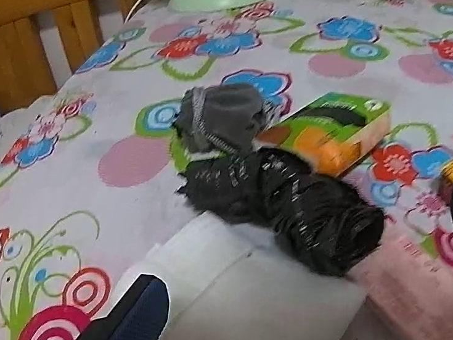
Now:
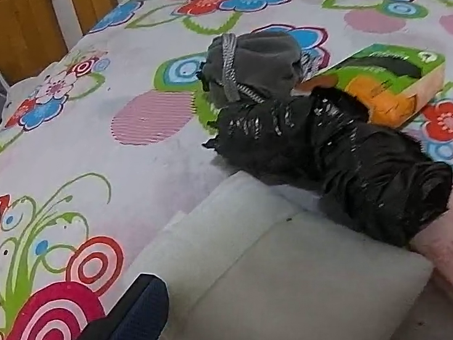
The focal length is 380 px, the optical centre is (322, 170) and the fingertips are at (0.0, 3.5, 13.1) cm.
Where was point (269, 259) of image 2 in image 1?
[234, 285]
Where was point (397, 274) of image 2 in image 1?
[336, 299]
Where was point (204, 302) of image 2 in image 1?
[183, 318]
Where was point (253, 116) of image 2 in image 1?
[215, 169]
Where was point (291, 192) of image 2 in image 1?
[249, 231]
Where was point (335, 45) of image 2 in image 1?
[298, 91]
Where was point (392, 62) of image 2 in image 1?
[340, 112]
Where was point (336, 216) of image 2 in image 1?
[286, 251]
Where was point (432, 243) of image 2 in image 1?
[365, 274]
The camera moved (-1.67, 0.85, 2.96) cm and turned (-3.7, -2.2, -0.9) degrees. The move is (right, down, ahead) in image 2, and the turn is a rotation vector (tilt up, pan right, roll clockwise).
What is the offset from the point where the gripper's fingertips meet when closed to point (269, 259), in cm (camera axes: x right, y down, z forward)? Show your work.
Same point in image 1: (234, 285)
Lens distortion: too large to triangulate
Estimated depth ≈ 12.3 cm
Right of the camera = (x - centre x) * depth / focal length = (269 - 322) * 12.3 / 380 = -1.7 cm
Down from the camera = (y - centre y) * depth / focal length = (259 - 170) * 12.3 / 380 = 2.9 cm
Offset = (right, down, depth) - fingertips = (-1.7, 2.9, 12.3) - (0.0, 3.5, 13.1) = (-1.7, -0.6, -0.8) cm
Would the fingertips close on that exact spot? yes
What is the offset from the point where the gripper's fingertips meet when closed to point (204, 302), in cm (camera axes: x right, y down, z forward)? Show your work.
Same point in image 1: (183, 318)
Lens distortion: too large to triangulate
Estimated depth ≈ 11.2 cm
Right of the camera ≈ -3.8 cm
Down from the camera ≈ 4.2 cm
Offset = (right, down, depth) - fingertips = (-3.8, 4.2, 11.2) - (0.0, 3.5, 13.1) = (-3.8, 0.7, -1.9) cm
Would the fingertips close on that exact spot? maybe
